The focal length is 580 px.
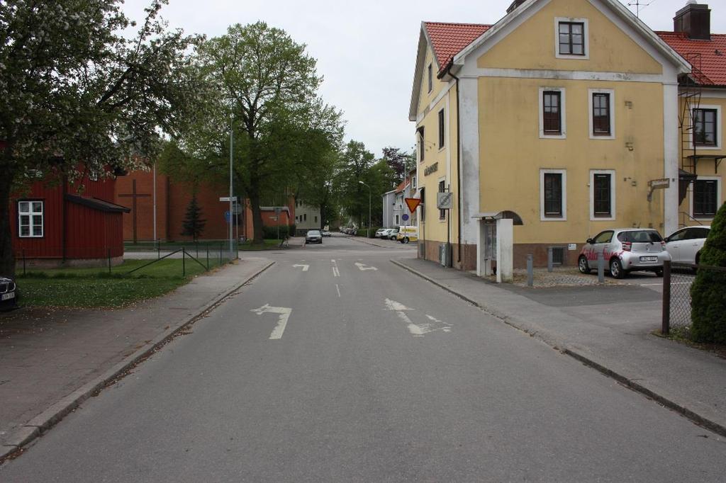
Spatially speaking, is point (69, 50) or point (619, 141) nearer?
point (69, 50)

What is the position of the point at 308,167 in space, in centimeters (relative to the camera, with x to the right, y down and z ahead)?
(-428, -577, 4512)

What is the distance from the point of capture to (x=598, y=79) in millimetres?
22500

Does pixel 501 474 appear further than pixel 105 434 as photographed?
No

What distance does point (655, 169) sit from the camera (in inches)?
898

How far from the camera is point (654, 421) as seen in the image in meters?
5.30

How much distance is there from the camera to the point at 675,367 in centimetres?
707

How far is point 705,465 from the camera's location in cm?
426

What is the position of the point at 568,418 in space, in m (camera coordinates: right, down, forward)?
(1.88, 1.62, 5.28)

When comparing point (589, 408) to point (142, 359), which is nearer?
point (589, 408)

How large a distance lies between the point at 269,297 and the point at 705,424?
1167cm

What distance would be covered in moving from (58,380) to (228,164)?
38.1 m

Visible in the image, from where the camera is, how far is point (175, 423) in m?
5.23

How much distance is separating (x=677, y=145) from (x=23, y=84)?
2261 centimetres

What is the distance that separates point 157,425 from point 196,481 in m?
1.39

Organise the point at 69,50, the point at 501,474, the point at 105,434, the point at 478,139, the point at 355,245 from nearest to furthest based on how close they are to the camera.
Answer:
the point at 501,474 < the point at 105,434 < the point at 69,50 < the point at 478,139 < the point at 355,245

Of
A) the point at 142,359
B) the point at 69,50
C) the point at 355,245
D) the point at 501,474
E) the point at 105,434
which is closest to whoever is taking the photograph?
the point at 501,474

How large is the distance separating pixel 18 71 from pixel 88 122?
142 centimetres

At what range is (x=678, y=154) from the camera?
2361 cm

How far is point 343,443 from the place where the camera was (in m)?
4.62

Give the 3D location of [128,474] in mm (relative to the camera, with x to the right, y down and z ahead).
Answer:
(-1657, 1652, 4098)

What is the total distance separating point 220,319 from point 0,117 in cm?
545

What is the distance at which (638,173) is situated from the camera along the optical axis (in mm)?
22672
